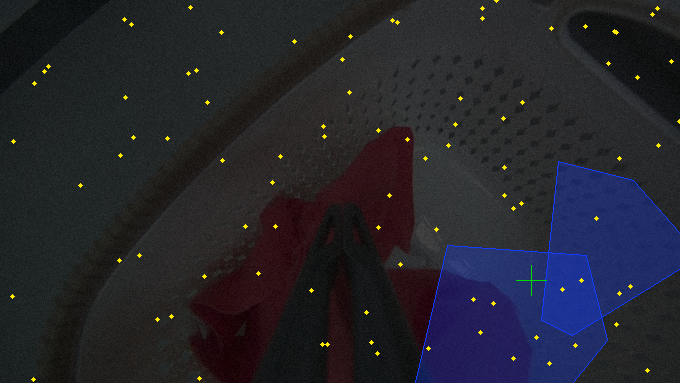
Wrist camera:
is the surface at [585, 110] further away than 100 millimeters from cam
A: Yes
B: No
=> A
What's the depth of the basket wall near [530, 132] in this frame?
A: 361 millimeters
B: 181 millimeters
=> B
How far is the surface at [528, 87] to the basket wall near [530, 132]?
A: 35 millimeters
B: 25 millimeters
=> A
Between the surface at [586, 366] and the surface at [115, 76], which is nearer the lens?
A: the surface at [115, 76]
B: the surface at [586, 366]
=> B
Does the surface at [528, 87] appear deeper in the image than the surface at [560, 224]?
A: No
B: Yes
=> A
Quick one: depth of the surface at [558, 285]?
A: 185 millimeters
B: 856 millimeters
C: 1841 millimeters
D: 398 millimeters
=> A
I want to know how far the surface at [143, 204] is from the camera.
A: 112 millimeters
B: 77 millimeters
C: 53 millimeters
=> A
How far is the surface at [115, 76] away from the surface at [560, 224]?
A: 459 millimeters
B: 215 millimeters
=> A
